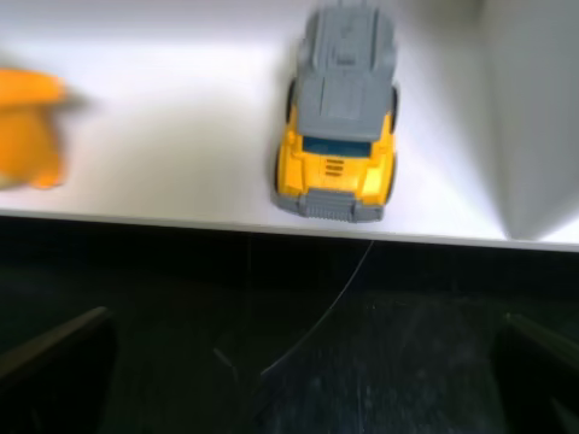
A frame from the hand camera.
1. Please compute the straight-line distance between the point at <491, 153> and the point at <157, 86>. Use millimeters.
I'd say 219mm.
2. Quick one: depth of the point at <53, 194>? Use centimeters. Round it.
Roughly 24cm.
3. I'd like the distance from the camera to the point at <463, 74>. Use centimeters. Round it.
About 26cm.
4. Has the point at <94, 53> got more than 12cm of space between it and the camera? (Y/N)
Y
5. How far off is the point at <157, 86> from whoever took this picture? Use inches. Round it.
Looks like 10in.
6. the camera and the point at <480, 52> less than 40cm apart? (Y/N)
Y
